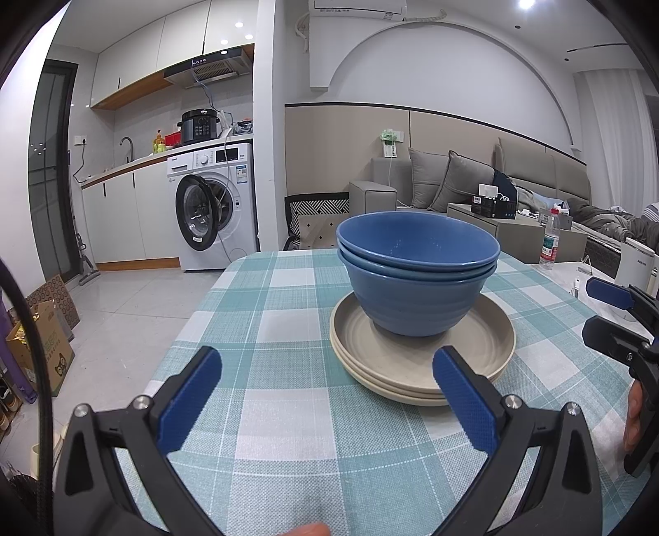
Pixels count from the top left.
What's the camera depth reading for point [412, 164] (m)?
1.734 m

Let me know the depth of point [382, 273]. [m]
0.192 m

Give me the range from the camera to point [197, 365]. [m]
0.089 m

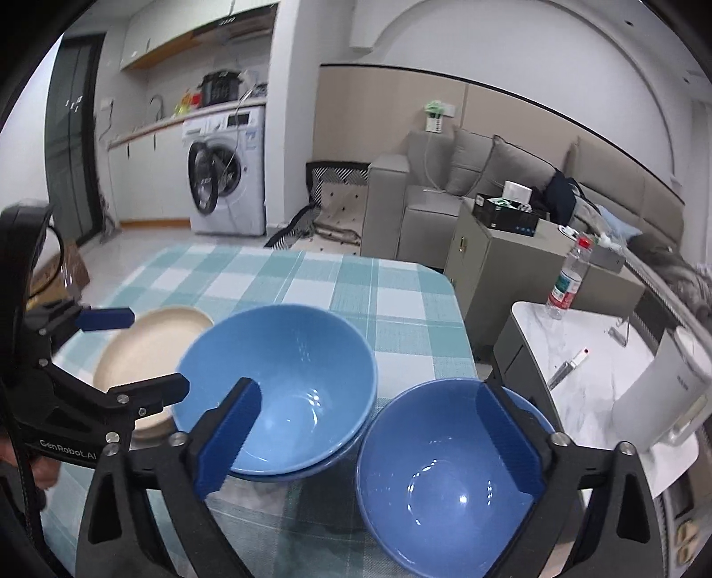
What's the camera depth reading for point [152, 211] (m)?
1.658 m

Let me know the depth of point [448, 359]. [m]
0.357 m

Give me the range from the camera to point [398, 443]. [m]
0.206 m

